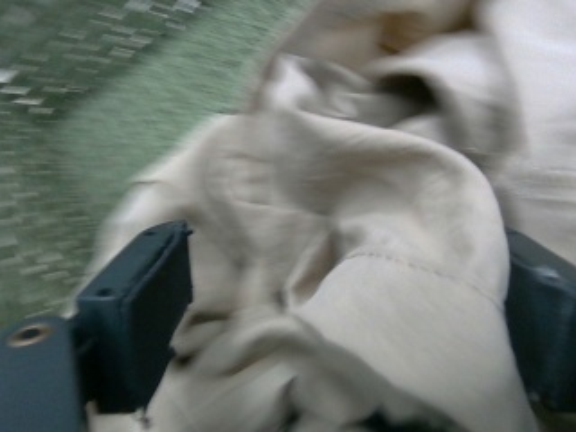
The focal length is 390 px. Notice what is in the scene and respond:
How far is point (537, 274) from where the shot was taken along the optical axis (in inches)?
2.76

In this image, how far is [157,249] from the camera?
83 mm

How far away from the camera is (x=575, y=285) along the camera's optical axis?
0.215 ft

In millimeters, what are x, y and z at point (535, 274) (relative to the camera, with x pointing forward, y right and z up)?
(70, 45, -11)

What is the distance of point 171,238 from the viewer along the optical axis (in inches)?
3.50

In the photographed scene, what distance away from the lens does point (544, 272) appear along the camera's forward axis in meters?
0.070

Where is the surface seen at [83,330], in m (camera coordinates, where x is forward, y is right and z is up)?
(0.067, -0.035, -0.020)

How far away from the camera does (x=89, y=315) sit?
0.067 metres

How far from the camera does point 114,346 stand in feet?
0.221

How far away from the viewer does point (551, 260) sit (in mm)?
73

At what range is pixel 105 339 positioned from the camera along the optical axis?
6.7 cm

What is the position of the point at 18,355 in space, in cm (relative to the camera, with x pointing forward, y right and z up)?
(6.0, -4.1, -2.1)
